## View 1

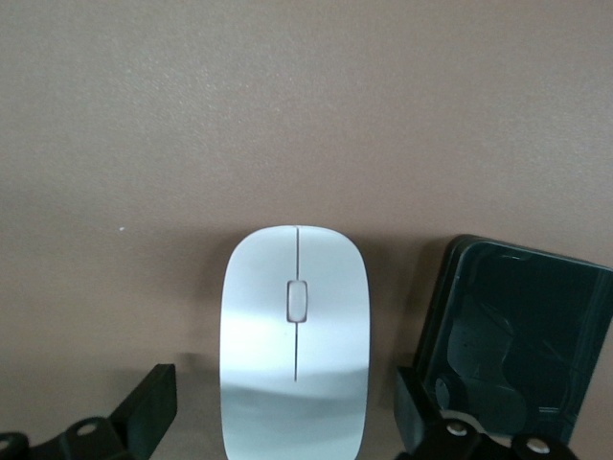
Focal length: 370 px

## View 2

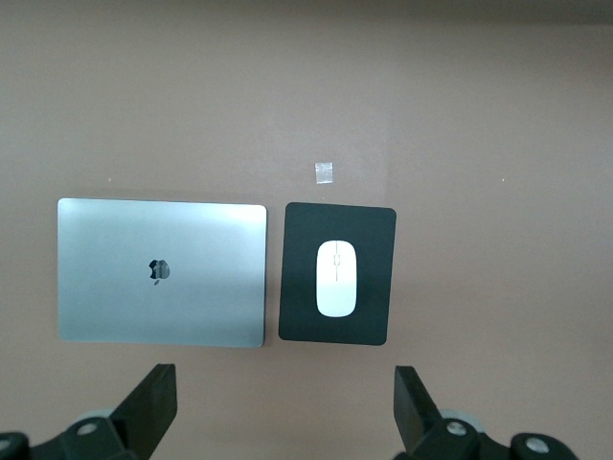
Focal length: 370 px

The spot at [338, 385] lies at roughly 556mm from the camera.
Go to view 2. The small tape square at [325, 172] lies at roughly 537mm from the camera.
